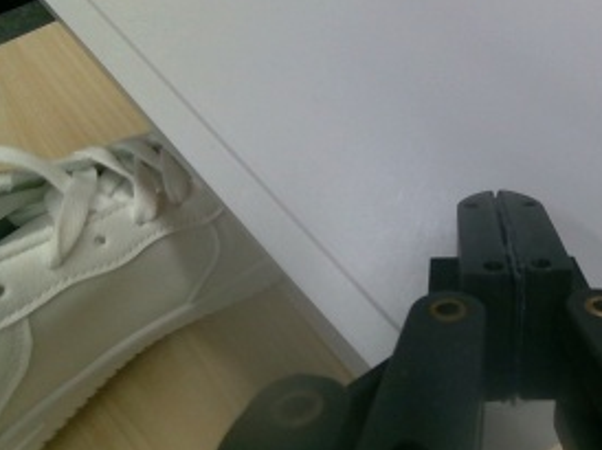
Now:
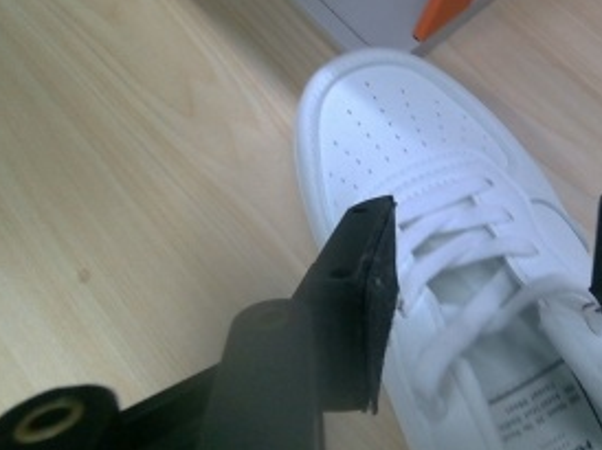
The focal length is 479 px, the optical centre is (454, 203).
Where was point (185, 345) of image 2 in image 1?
out of view
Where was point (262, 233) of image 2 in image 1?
out of view
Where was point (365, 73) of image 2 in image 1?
out of view
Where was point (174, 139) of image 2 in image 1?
out of view
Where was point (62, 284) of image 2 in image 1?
out of view
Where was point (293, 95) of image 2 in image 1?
out of view
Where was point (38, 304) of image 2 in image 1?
out of view
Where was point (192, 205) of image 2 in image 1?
out of view
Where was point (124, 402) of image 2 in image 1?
out of view
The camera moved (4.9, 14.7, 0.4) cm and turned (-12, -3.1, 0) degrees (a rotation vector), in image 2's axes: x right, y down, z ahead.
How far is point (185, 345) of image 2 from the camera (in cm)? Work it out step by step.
In image 1: out of view, so can't triangulate
Depth by eye: about 22.0 cm
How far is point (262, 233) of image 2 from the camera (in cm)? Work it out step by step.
In image 1: out of view, so can't triangulate
Depth by eye: about 23.6 cm
